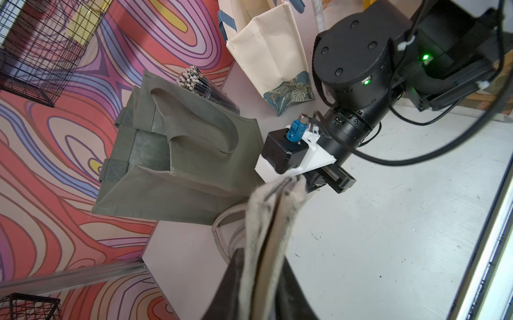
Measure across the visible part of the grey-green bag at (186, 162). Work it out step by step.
Actual span: about 24.8 cm
Edges: (169, 220), (205, 99)
Span in the image = sqrt((205 - 169)^2 + (220 - 99)^2) = 126 px
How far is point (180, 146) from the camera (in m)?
0.286
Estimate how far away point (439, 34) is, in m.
0.147
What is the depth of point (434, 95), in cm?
16.1
